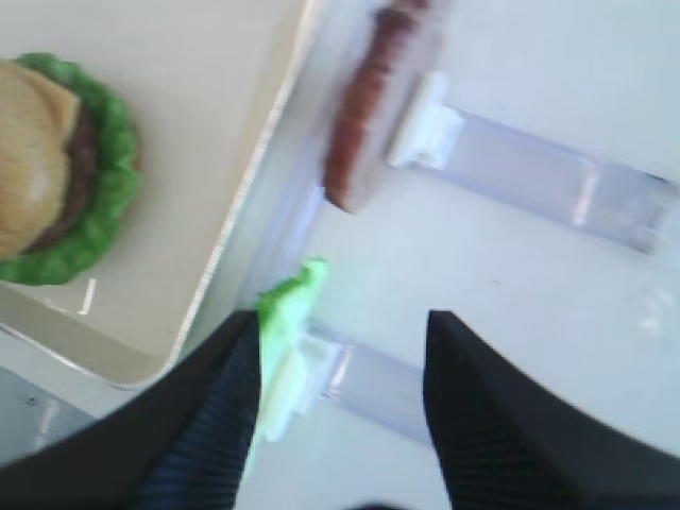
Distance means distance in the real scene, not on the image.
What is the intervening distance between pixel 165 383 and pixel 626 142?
0.227 meters

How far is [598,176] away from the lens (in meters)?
0.238

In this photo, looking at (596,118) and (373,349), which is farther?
(373,349)

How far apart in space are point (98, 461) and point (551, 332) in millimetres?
226

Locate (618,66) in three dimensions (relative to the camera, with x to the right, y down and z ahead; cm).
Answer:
(12.3, -7.7, 23.4)

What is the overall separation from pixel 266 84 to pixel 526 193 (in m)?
0.141

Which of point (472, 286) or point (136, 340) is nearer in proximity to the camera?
point (472, 286)

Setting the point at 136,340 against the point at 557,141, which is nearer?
the point at 557,141

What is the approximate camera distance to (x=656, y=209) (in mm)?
234

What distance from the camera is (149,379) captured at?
0.277 m

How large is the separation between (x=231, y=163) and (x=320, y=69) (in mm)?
67

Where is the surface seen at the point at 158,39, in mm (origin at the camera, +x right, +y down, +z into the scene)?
(-99, -107, 281)

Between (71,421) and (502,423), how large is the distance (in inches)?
11.94

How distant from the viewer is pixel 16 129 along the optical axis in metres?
0.245

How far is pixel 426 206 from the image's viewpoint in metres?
0.255

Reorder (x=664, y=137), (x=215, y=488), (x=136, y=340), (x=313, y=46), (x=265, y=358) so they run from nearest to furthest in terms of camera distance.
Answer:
(x=215, y=488), (x=265, y=358), (x=664, y=137), (x=313, y=46), (x=136, y=340)

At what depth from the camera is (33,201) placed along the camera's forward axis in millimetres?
244

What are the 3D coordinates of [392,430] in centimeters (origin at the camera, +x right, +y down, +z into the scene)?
(2.5, 9.8, 26.4)

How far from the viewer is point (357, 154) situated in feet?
0.566

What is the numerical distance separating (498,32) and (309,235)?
0.436 feet

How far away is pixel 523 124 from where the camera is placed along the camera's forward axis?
0.243m

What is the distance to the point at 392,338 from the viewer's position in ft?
0.859

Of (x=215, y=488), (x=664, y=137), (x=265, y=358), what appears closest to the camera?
(x=215, y=488)
